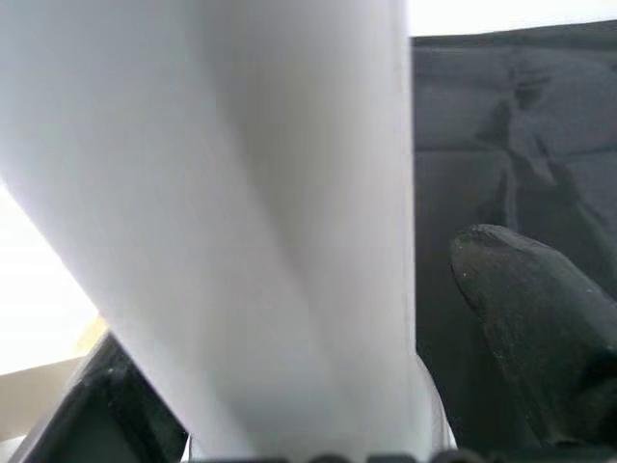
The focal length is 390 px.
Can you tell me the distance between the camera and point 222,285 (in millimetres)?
58

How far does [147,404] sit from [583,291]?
0.076 metres

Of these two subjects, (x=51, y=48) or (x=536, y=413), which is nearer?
(x=51, y=48)

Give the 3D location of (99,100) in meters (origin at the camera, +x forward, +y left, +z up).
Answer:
(0.045, 0.024, 0.015)

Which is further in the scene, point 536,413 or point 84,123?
point 536,413

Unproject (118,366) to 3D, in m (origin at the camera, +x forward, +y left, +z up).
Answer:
(0.066, 0.032, -0.024)

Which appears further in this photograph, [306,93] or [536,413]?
[536,413]

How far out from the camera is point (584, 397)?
0.060 meters

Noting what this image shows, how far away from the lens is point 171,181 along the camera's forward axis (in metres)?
0.050

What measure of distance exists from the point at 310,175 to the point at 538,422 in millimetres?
59

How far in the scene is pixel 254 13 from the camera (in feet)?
0.133

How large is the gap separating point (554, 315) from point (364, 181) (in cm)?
4.2

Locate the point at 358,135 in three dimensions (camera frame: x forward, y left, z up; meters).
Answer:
(0.048, -0.006, 0.011)

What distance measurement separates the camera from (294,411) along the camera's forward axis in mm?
67

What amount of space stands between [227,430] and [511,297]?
56mm

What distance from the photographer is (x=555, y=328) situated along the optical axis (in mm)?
64

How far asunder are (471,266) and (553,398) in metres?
0.029

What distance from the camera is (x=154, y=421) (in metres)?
0.065

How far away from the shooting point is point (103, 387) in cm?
6.4

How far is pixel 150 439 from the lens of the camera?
0.064 m

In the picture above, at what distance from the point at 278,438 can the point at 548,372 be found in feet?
0.153
